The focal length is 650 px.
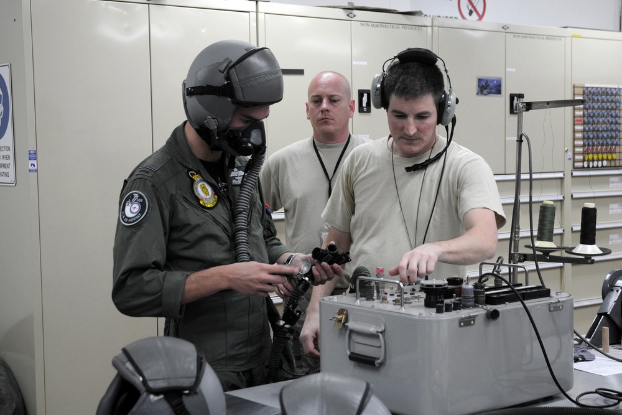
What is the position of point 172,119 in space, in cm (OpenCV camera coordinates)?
(-68, -43, 316)

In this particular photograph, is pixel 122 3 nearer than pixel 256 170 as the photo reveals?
No

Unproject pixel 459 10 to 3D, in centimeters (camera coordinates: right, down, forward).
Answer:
(107, -142, 468)

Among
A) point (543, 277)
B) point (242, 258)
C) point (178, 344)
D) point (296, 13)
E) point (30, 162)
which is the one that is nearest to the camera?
point (178, 344)

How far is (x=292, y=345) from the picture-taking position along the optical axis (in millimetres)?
2406

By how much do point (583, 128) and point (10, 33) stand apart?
11.5 feet

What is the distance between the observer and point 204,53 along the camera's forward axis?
154 centimetres

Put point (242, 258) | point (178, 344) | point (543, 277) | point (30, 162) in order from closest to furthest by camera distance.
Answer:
1. point (178, 344)
2. point (242, 258)
3. point (30, 162)
4. point (543, 277)

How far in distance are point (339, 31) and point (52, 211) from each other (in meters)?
1.75

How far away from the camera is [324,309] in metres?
1.43

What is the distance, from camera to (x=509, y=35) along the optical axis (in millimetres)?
4066

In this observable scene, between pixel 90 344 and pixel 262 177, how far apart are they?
111 cm

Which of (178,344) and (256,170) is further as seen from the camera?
(256,170)

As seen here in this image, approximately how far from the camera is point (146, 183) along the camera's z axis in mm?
1503

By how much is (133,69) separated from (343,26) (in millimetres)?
1172

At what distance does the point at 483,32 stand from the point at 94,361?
9.51 ft

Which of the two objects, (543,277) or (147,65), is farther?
(543,277)

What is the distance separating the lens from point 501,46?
4.04 meters

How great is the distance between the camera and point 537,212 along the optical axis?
4227 millimetres

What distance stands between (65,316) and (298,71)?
1.67m

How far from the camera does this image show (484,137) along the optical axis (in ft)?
13.1

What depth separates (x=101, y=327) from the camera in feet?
9.95

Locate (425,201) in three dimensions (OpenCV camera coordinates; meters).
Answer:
(0.30, -0.02, 1.70)
